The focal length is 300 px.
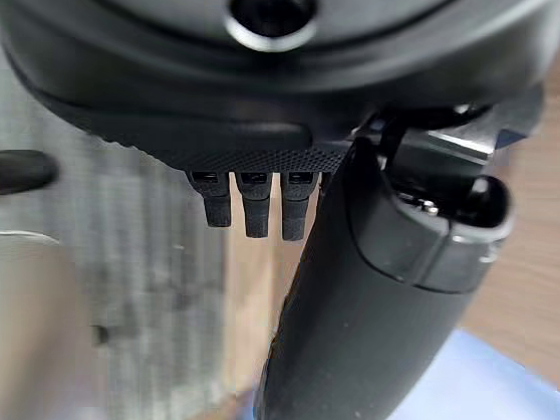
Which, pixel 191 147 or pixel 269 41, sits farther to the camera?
pixel 191 147

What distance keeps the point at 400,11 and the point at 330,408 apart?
0.262ft

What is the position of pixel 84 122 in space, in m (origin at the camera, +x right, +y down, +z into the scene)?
(-0.039, -0.017, 0.062)

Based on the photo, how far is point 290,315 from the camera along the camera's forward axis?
7.3 cm

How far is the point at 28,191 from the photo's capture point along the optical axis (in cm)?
53.1

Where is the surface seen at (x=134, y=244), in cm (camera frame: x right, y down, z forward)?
(-31.6, 7.6, 66.6)

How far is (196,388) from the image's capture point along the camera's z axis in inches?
29.81

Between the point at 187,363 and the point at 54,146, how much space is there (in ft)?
2.029

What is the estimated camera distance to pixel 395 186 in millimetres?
60

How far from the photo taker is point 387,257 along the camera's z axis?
53 mm

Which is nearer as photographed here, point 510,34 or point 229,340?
point 510,34

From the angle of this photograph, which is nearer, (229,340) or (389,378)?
(389,378)

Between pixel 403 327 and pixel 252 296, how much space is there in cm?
79.3

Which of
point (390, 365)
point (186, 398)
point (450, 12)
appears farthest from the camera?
point (186, 398)

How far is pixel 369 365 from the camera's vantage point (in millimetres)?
63

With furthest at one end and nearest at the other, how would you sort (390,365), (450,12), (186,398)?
(186,398) → (390,365) → (450,12)

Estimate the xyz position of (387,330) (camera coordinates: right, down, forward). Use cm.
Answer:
(2.1, 2.4, 5.9)

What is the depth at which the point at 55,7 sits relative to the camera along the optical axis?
0.044 m

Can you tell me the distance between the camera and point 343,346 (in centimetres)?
6.3

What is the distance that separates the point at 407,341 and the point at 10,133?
26.13 inches

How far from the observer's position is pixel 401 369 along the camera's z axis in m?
0.063

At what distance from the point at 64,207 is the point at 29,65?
24.77 inches

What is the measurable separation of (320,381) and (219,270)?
0.786 m
